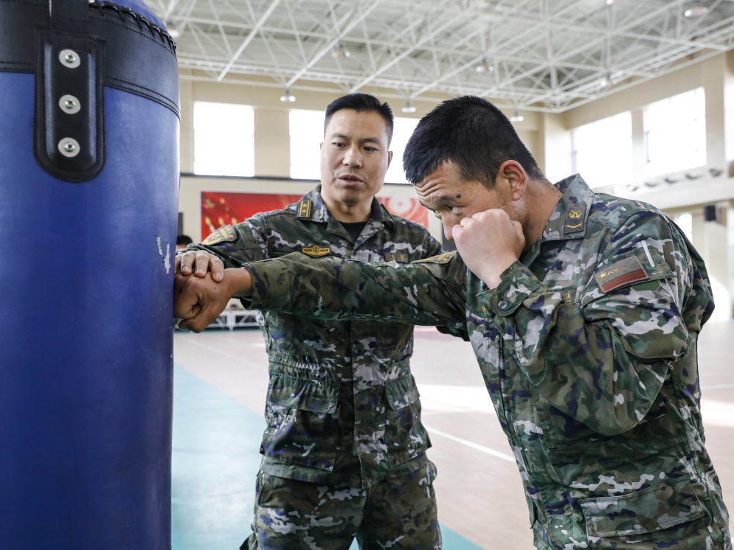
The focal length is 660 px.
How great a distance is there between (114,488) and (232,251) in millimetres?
1027

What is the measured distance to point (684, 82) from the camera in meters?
17.4

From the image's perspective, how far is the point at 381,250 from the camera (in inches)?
86.8

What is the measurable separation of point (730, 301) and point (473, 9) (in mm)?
9726

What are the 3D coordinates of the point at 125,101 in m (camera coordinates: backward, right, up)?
(-1.05, -0.39, 0.28)

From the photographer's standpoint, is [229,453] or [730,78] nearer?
[229,453]

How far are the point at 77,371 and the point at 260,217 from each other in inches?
48.2

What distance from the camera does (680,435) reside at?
1300mm

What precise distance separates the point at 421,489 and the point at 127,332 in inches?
48.4

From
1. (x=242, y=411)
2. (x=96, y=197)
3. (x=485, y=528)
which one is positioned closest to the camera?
(x=96, y=197)

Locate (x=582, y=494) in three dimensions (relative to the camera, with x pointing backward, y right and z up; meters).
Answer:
(-1.31, 0.42, -0.43)

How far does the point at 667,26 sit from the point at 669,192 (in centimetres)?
411

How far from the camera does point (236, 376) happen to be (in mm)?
8016

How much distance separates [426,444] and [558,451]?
0.79 m

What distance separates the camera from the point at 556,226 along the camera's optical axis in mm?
1465

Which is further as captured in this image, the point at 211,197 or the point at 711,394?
the point at 211,197

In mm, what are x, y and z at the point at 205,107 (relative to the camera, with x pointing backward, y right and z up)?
(-17017, -4176, 4336)

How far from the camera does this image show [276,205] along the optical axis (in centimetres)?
1681

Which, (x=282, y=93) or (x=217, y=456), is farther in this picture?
(x=282, y=93)

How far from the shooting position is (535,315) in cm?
119

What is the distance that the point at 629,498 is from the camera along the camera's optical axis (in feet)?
4.16

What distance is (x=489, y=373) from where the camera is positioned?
150cm

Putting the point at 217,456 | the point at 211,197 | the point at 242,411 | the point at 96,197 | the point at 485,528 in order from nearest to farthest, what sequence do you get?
the point at 96,197 < the point at 485,528 < the point at 217,456 < the point at 242,411 < the point at 211,197
